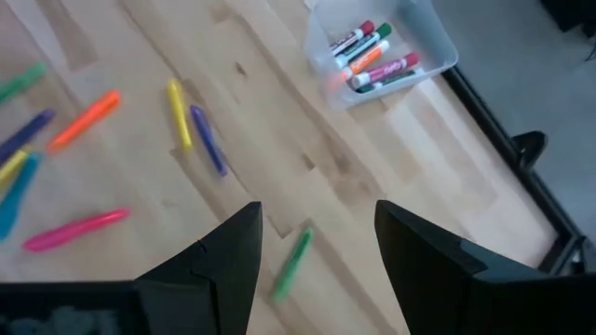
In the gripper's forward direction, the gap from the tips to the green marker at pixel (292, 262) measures 185 mm.
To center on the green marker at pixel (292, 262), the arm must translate left.
